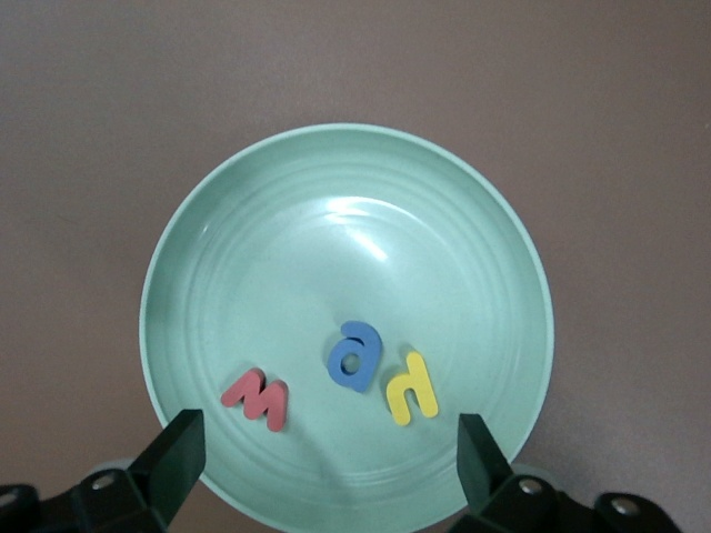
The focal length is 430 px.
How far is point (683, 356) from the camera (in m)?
0.214
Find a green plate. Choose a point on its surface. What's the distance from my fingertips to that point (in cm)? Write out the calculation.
Where the fingertips would meet: at (332, 434), depth ≈ 16.4 cm
Green plate: at (331, 224), depth ≈ 22.9 cm
Ahead = object depth − fingertip depth = 22.9 − 16.4 = 6.5 cm
Right of the fingertips ≈ -0.4 cm
Down from the fingertips ≈ -8.7 cm
Total distance = √(ahead² + right² + down²) = √(6.5² + (-0.4)² + (-8.7)²) = 10.9 cm
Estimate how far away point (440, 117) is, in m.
0.228
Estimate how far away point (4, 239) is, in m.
0.252
